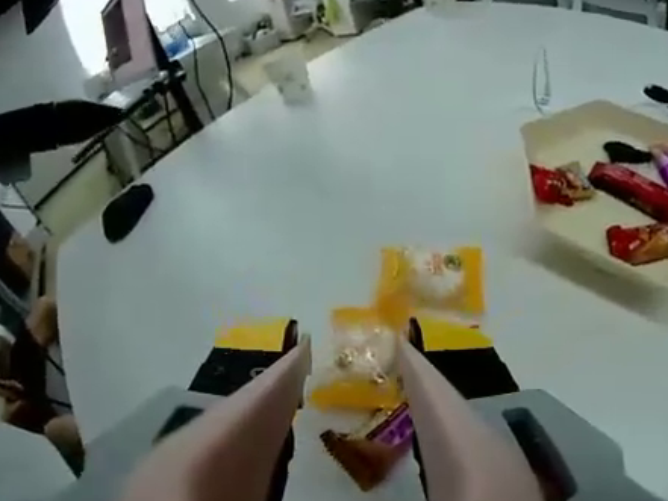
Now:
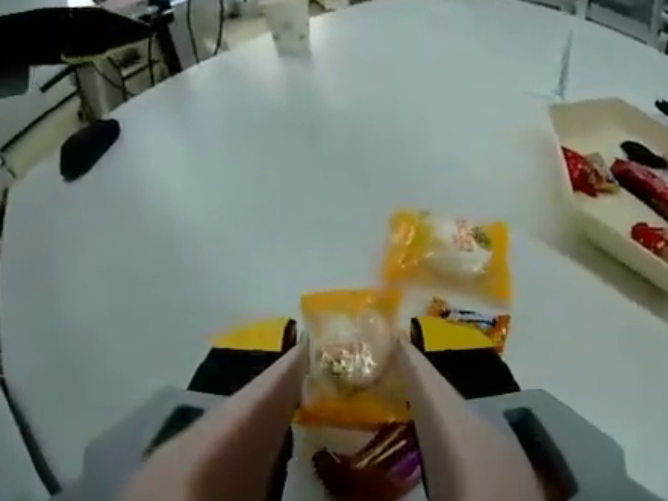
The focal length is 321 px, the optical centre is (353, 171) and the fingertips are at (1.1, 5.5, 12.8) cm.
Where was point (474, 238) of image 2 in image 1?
[446, 264]
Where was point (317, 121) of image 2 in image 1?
[319, 168]
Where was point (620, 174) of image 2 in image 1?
[597, 179]
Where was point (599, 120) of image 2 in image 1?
[578, 126]
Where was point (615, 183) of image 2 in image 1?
[592, 189]
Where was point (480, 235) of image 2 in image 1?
[453, 260]
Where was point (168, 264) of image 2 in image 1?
[207, 306]
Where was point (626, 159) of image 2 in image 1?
[607, 161]
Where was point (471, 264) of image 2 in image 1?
[445, 286]
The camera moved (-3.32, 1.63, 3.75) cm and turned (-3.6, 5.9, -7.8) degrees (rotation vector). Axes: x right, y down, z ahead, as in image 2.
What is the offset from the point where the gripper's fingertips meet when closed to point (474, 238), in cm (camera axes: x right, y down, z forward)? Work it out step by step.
Match in image 1: (446, 264)
Lens distortion: small
With the camera's turn undone = (446, 264) rotated by (3.6, -5.9, 7.8) degrees = (398, 250)
Shift in x = 398 − 474 = -76 px
Pixels from centre = 398 − 353 = 45 px
Depth = (focal length × move right − pixels from centre × move ahead) ÷ shift = (321 × (-3.32) − 45 × 3.75) ÷ (-76) = (-1065.72 − 168.75) ÷ (-76) = -1234.47 ÷ (-76) = 16.2 cm
Right of the camera ≈ 6.6 cm
Down from the camera ≈ 3.7 cm
Offset = (right, down, depth) − fingertips = (6.6, 3.7, 16.2) − (1.1, 5.5, 12.8) = (5.5, -1.8, 3.4) cm
Would the fingertips close on that exact spot? no
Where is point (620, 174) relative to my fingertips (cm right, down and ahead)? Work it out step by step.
Match in image 1: (597, 179)
Lens distortion: too large to triangulate
Depth by eye ≈ 18.6 cm
Right of the camera ≈ 20.8 cm
Down from the camera ≈ 0.3 cm
Offset = (right, down, depth) − fingertips = (20.8, 0.3, 18.6) − (1.1, 5.5, 12.8) = (19.7, -5.2, 5.8) cm
Would the fingertips close on that exact spot? no
